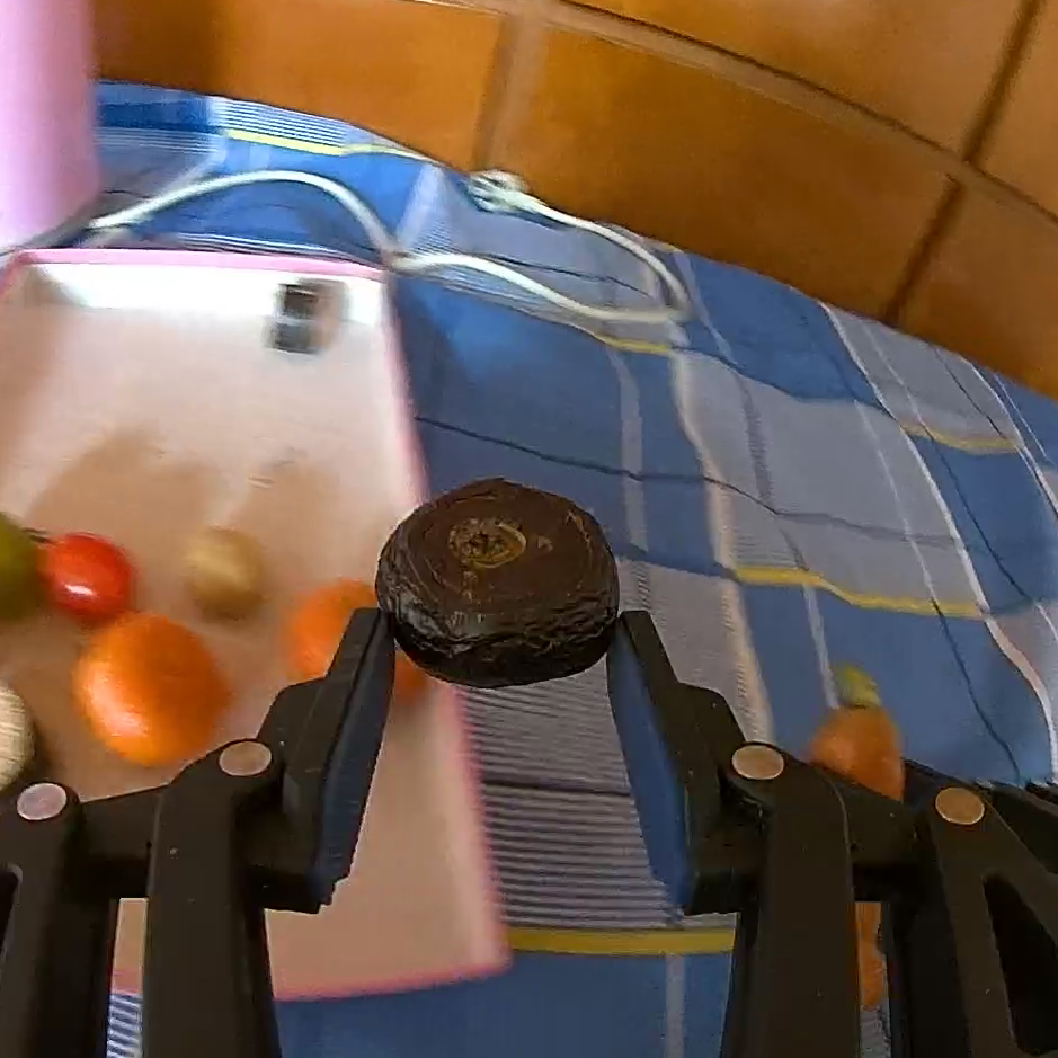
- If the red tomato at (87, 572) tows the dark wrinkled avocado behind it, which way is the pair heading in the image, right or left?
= left
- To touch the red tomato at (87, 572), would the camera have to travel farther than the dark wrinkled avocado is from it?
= yes
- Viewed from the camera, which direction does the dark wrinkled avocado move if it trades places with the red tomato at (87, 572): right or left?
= left
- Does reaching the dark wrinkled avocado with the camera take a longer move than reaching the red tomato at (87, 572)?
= no
